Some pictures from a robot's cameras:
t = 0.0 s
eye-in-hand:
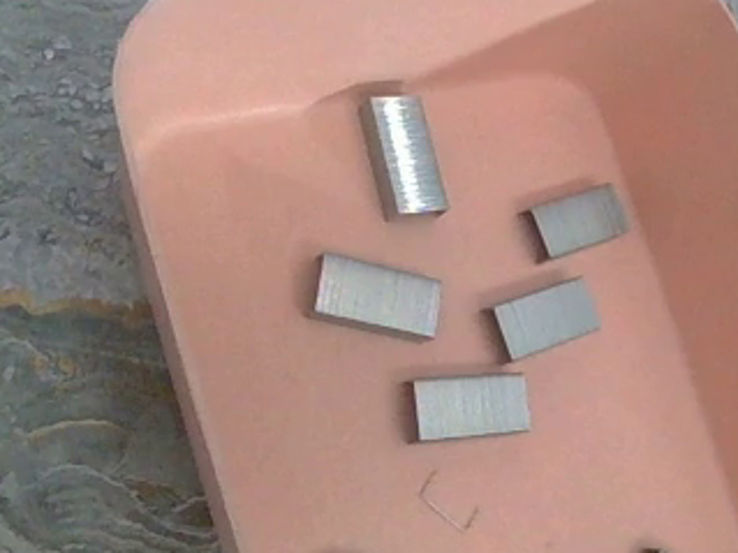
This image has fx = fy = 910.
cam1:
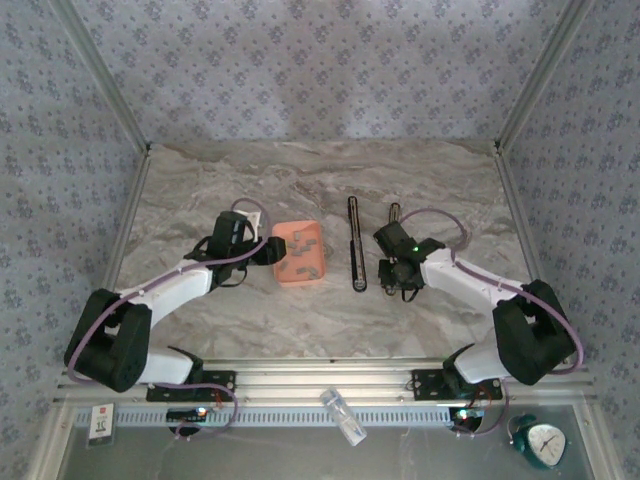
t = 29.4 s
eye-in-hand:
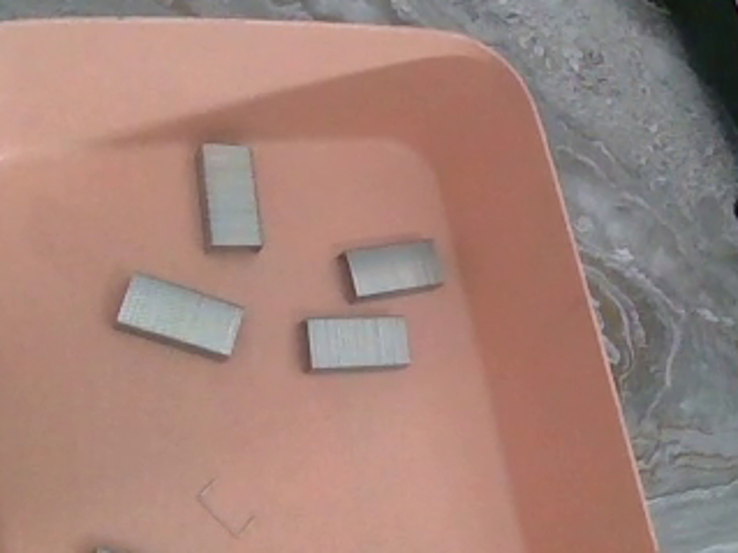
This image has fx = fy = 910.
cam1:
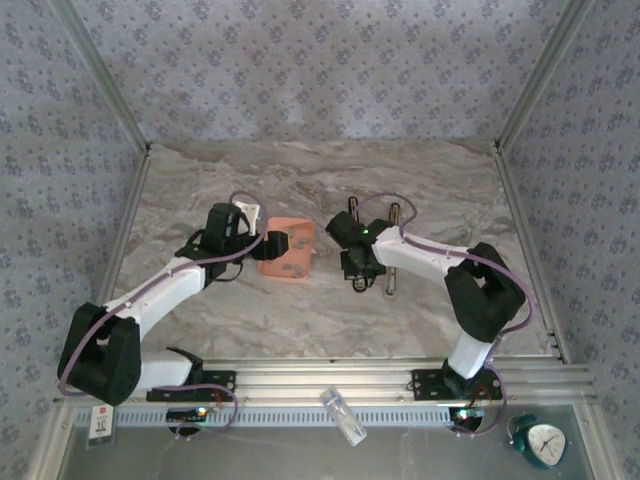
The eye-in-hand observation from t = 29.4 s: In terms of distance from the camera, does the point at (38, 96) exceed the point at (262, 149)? Nope.
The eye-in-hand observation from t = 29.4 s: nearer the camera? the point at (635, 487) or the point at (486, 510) point at (635, 487)
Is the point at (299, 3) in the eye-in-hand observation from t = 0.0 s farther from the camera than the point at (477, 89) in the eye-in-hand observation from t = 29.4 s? Nope.
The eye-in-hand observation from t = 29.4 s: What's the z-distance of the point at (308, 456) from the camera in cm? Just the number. 21.3
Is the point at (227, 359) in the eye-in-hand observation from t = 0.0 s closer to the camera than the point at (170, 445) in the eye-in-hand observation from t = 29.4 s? Yep.
